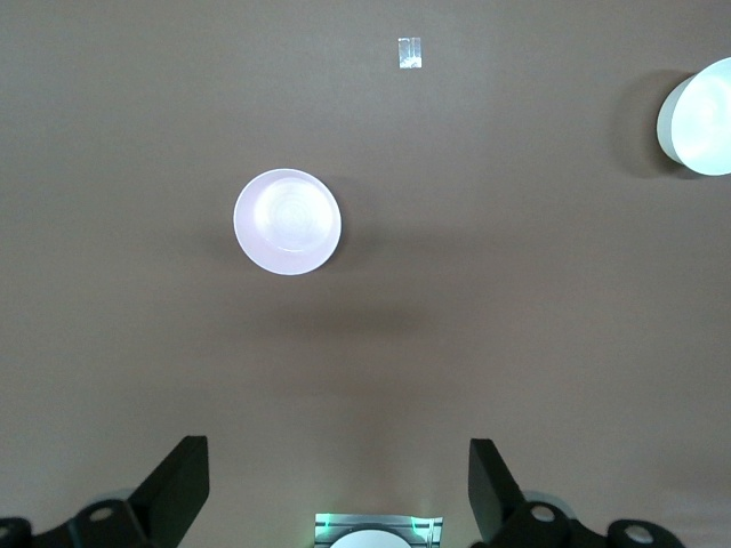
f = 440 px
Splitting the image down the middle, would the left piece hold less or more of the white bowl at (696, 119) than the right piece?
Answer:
less
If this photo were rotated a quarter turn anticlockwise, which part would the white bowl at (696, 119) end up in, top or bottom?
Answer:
top
